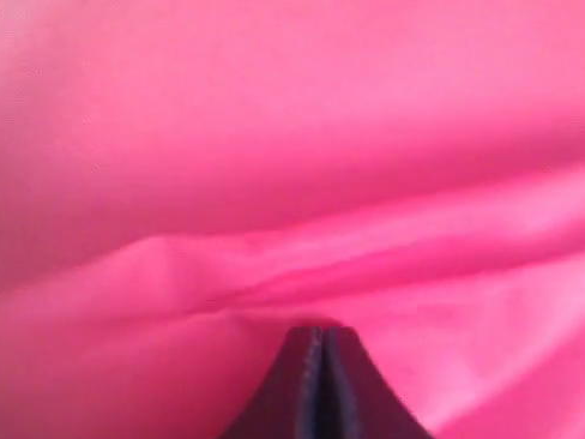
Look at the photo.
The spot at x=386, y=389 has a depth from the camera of 4 inches.
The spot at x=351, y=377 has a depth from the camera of 4 inches.
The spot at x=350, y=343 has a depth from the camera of 4 inches.
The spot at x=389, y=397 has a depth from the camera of 3 inches.
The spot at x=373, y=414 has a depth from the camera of 3 inches.
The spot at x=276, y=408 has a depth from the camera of 3 inches.
